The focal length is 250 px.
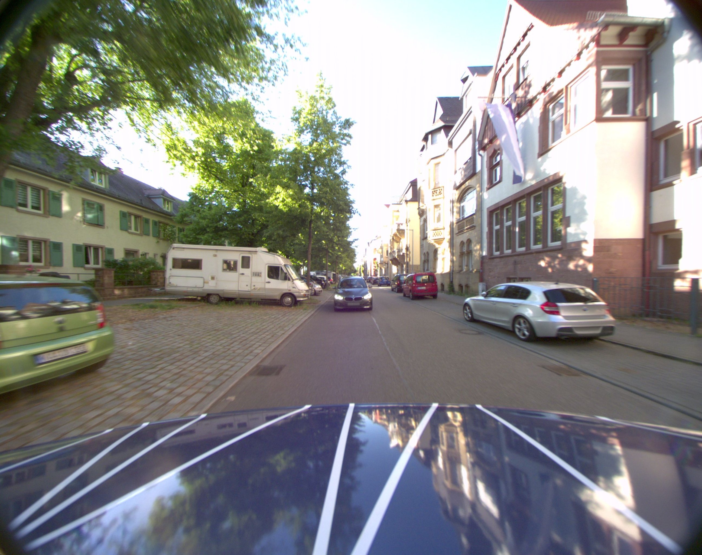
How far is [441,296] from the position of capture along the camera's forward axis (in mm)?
17909

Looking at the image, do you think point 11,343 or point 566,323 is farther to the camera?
point 566,323

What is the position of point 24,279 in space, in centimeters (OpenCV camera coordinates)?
(-1228, -2, 923)

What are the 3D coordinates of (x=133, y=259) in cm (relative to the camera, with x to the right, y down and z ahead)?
(-1359, -128, 1532)

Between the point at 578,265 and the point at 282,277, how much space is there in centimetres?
1197

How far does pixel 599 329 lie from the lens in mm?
5057

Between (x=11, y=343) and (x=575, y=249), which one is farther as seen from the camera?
(x=575, y=249)

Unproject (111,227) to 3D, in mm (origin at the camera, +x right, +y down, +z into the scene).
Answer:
(-16278, -3573, 16677)

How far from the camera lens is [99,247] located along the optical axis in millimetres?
15876

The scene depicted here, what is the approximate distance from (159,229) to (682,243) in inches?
1164

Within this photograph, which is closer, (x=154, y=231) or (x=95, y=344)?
(x=95, y=344)

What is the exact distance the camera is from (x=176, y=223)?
22.8 m

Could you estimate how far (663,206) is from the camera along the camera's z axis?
743cm

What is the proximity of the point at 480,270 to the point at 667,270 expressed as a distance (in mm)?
7525

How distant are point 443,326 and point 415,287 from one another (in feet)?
26.2

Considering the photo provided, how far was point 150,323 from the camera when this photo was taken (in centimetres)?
810

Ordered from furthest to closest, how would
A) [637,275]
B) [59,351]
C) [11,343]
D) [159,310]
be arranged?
1. [159,310]
2. [637,275]
3. [59,351]
4. [11,343]

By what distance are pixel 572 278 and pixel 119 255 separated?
25.6m

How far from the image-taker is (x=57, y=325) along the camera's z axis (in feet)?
10.1

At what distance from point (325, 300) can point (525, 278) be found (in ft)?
39.0

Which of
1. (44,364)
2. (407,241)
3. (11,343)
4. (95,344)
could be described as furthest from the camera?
(407,241)

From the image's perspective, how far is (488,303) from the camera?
23.7 feet

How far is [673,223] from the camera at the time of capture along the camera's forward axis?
284 inches
